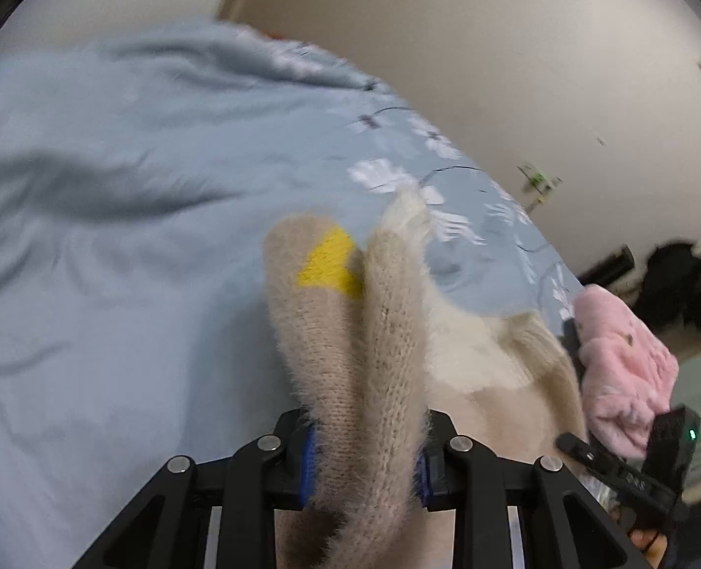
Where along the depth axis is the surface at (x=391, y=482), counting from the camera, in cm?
7.1 centimetres
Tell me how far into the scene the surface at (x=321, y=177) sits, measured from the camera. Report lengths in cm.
42.0 centimetres
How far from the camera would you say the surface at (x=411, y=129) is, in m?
0.690 metres
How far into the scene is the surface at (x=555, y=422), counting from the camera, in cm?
23.8 centimetres
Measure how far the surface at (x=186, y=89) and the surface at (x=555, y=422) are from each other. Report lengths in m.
0.651 metres
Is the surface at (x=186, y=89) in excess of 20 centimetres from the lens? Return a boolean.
true
